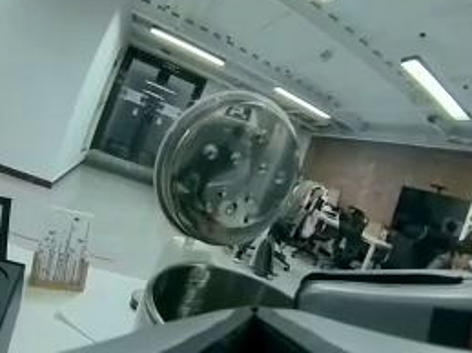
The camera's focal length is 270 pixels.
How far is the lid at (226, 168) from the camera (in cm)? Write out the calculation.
Real span ≈ 12.1 cm
Edge pixels: (226, 93), (226, 244)
Span in pixels = 244 − 93 = 151 px
Depth = focal length × real span ÷ span in pixels = 270 × 12.1 ÷ 151 = 21.6 cm
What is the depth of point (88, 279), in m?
0.487
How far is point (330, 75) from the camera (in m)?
3.948
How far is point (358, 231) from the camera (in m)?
3.866
